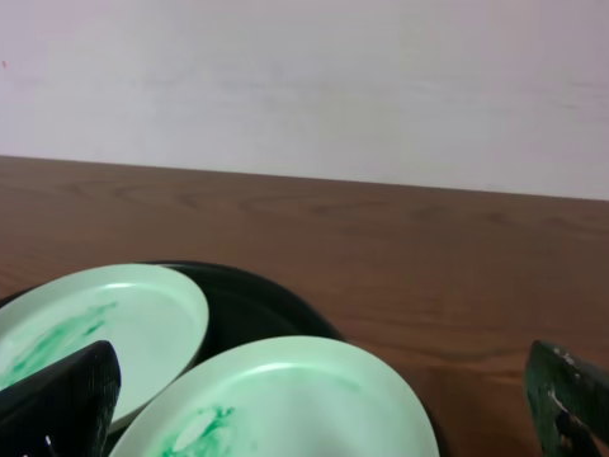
Prompt: How far from the camera would you say the spot at pixel 405,240 is? (in centimeters)
Response: 46.8 cm

Prompt: How far from the camera would you say the spot at pixel 442,130 is? (in centimeters)
Response: 54.7 cm

Prompt: How far from the camera would you say the spot at pixel 164,43 is? (in centimeters)
Response: 58.9 cm

Prompt: How far from the camera would you say the spot at pixel 411,326 is? (in centimeters)
Response: 34.9 cm

Prompt: How far from the camera would you say the spot at pixel 467,246 is? (in centimeters)
Response: 45.2 cm

Prompt: How far from the camera would you say the spot at pixel 28,249 is? (in centimeters)
Response: 48.6 cm

